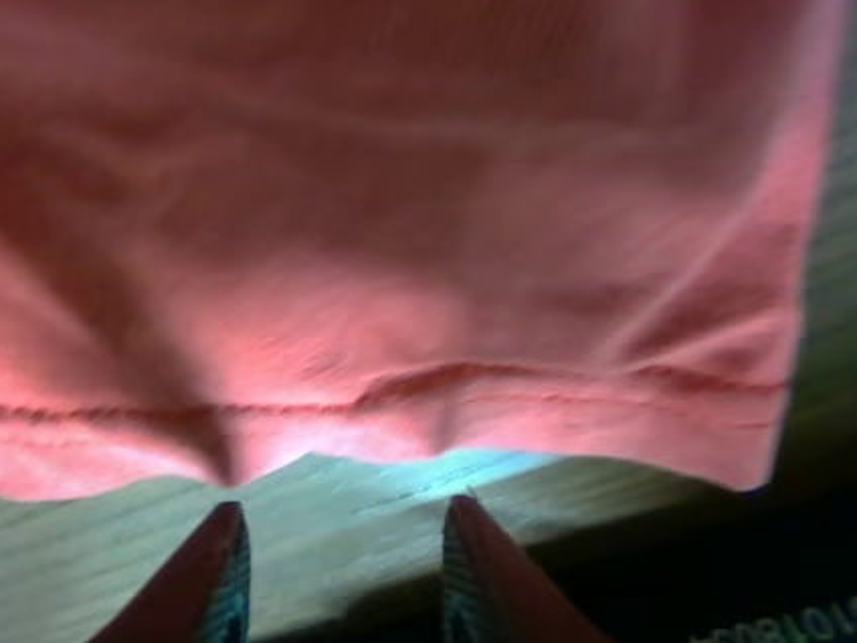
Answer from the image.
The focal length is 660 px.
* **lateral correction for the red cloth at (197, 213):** left
